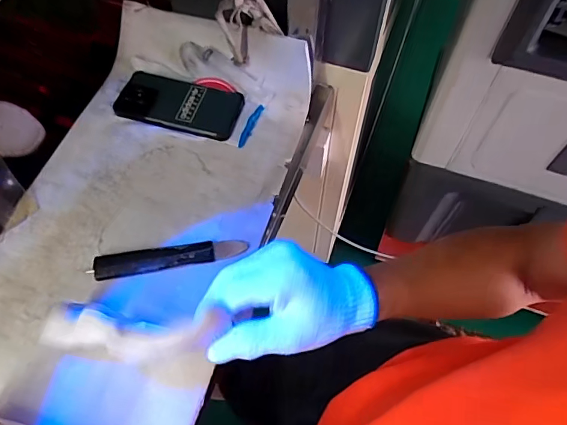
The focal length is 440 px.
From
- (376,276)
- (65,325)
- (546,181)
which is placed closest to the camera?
(65,325)

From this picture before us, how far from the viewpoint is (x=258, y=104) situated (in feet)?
2.041

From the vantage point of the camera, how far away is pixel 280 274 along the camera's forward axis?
0.352m

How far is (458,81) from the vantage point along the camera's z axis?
2.254 ft

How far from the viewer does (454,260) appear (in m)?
0.466

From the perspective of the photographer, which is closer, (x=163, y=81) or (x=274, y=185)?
(x=274, y=185)

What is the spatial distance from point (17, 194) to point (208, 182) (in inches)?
8.92

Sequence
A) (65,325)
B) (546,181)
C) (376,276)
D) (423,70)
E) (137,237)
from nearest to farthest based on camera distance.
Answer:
(65,325) → (376,276) → (137,237) → (546,181) → (423,70)

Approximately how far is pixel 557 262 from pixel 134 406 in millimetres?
428

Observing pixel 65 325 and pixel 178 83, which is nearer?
pixel 65 325

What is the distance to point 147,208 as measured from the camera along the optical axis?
556 millimetres

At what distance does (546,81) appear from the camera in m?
0.635

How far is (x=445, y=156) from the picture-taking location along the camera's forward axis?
840 mm

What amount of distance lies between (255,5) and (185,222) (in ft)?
0.885

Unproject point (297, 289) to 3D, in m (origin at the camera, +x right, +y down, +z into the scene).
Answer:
(0.011, 0.061, 0.355)

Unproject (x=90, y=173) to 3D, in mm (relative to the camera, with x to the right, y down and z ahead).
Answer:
(-245, -49, 567)

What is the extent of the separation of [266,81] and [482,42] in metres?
0.311

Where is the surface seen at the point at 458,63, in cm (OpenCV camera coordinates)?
(26.4, -22.5, 66.3)

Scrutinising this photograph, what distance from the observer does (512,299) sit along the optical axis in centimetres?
46.2

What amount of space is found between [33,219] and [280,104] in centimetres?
34.5

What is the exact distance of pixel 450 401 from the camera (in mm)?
324

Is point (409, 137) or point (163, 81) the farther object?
point (409, 137)

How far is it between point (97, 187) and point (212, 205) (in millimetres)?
148
